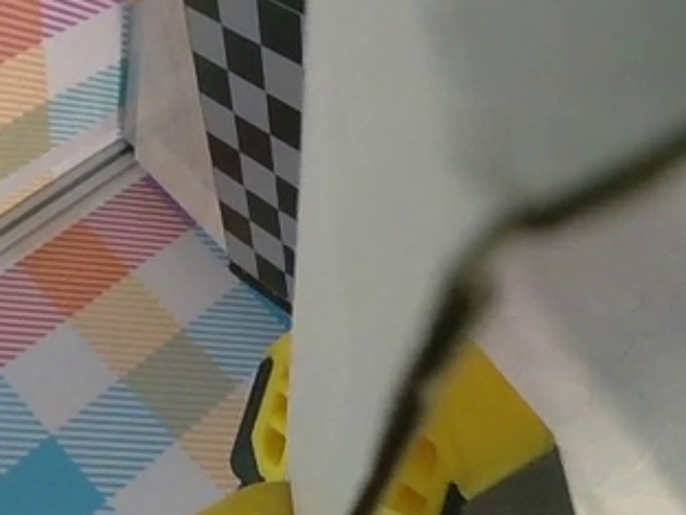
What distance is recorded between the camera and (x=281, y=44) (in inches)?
22.00

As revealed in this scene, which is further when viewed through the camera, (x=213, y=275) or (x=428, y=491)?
(x=213, y=275)

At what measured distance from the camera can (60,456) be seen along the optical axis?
2.775 feet

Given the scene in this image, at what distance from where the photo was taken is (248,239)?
0.764 m

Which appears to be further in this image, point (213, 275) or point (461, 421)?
point (213, 275)

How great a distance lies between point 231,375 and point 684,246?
55.4 cm

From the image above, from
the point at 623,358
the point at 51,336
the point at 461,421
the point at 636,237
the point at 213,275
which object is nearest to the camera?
the point at 461,421

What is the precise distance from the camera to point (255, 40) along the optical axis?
57.5 cm

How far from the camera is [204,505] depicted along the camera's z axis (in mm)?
862

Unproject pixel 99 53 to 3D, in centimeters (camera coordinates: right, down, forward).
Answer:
(-23.6, -19.8, 81.2)

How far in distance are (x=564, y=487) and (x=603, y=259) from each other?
0.320m

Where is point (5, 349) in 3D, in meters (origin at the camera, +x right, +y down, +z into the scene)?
(-0.350, 0.095, 0.877)

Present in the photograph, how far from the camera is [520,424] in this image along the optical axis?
0.223 meters

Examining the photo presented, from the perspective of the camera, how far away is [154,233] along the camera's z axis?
3.209ft

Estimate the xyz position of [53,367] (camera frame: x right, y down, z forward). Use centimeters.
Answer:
(-30.0, 11.3, 88.3)

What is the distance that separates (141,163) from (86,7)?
228 mm

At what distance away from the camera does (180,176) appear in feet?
2.918

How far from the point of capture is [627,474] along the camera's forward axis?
65.3 centimetres

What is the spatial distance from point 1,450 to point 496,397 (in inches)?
28.86

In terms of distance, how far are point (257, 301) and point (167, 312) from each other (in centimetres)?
10.1

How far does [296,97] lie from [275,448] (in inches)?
14.21

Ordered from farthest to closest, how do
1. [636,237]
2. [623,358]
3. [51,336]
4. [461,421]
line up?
[51,336]
[623,358]
[636,237]
[461,421]
